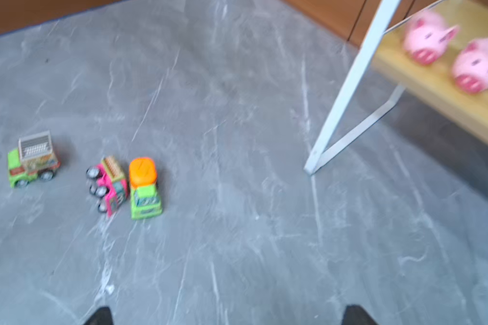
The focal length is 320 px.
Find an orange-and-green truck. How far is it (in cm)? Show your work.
Location: (145, 195)
Endpoints: (140, 158), (147, 217)
Size in pixels = √((147 - 140)² + (217 - 158)²) = 59 px
Physical size ≈ 5.6 cm
Distance from the camera = focal length × physical size / size in pixels = 320 × 5.6 / 59 = 30.4 cm
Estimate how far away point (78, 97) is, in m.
0.42
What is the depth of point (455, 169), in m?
0.42
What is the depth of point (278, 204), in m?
0.36
